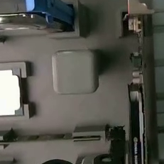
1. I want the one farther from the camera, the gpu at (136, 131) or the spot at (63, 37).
Checking the gpu at (136, 131) against the spot at (63, 37), the farther from the camera turns out to be the spot at (63, 37).
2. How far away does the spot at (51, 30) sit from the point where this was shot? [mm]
The spot at (51, 30) has a depth from the camera of 258 mm.
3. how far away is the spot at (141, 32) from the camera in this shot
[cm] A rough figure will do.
The z-distance from the camera to the spot at (141, 32) is 24 cm.
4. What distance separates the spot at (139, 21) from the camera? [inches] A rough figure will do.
In this image, the depth of the spot at (139, 21) is roughly 9 in.
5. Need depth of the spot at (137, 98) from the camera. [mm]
The distance from the camera to the spot at (137, 98) is 248 mm.
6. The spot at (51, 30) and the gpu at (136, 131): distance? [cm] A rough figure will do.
The gpu at (136, 131) lies at a distance from the spot at (51, 30) of about 12 cm.
